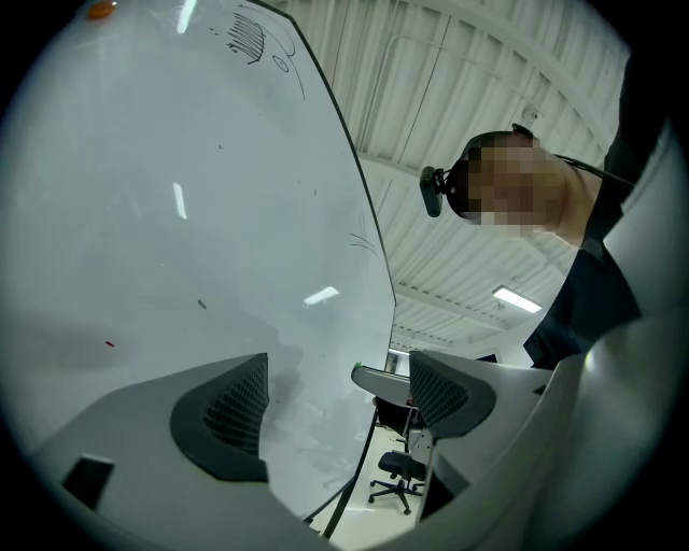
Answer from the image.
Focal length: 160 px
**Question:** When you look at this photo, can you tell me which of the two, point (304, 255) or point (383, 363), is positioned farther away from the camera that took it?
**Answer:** point (383, 363)

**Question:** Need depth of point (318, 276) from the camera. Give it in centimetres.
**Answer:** ~25.2 centimetres

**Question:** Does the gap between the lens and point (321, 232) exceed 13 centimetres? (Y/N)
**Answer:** Y

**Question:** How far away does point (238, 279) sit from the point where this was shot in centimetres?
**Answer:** ~13.7 centimetres

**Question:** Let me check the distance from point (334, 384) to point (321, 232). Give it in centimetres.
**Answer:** ~29.4 centimetres

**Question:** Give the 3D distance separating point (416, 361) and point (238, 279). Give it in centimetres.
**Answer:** ~15.5 centimetres

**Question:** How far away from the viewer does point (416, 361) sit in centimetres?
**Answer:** ~7.6 centimetres

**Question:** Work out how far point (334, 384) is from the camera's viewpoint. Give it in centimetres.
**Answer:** ~29.2 centimetres

